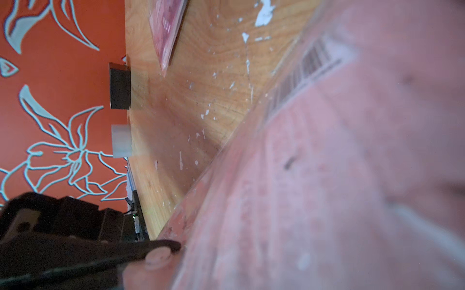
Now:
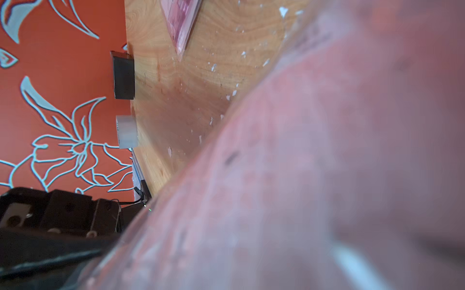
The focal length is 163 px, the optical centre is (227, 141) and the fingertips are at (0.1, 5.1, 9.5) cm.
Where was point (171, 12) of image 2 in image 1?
[157, 30]
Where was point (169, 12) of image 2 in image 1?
[155, 30]
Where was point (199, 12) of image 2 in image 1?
[180, 31]
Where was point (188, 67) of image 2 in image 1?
[171, 83]
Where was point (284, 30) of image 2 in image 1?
[246, 55]
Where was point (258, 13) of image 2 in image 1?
[226, 37]
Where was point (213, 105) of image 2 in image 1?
[191, 123]
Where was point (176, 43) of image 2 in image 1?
[161, 60]
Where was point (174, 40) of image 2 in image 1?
[159, 56]
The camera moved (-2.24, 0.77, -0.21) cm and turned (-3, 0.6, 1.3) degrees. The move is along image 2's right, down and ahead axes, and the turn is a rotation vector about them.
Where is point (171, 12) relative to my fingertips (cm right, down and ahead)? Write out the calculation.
In image 1: (157, 30)
Lens distortion: small
Corrected for the turn = (157, 30) rotated by (3, -0.6, -1.3) degrees = (150, 18)
Parallax in x = 150 - 171 = -21 px
Pixels from centre = 150 - 227 = -77 px
Depth = (focal length × move right - pixels from centre × move ahead) / parallax = (163 × (-2.24) - (-77) × (-0.21)) / (-21) = (-365.12 - 16.17) / (-21) = -381.29 / (-21) = 18.2 cm
Right of the camera ≈ -6.2 cm
Down from the camera ≈ -13.5 cm
Offset = (right, down, depth) - fingertips = (-6.2, -13.5, 18.2) - (0.1, 5.1, 9.5) = (-6.3, -18.6, 8.7) cm
If I closed now, would that point be between the fingertips? no
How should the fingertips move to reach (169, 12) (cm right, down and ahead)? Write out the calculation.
In image 1: (155, 30)
Lens distortion: small
Corrected for the turn = (155, 30) rotated by (3, -0.6, -1.3) degrees = (147, 18)
Parallax in x = 147 - 169 = -22 px
Pixels from centre = 147 - 227 = -80 px
Depth = (focal length × move right - pixels from centre × move ahead) / parallax = (163 × (-2.24) - (-80) × (-0.21)) / (-22) = (-365.12 - 16.8) / (-22) = -381.92 / (-22) = 17.4 cm
Right of the camera ≈ -6.2 cm
Down from the camera ≈ -12.9 cm
Offset = (right, down, depth) - fingertips = (-6.2, -12.9, 17.4) - (0.1, 5.1, 9.5) = (-6.3, -18.0, 7.9) cm
If I closed now, would that point be between the fingertips? no
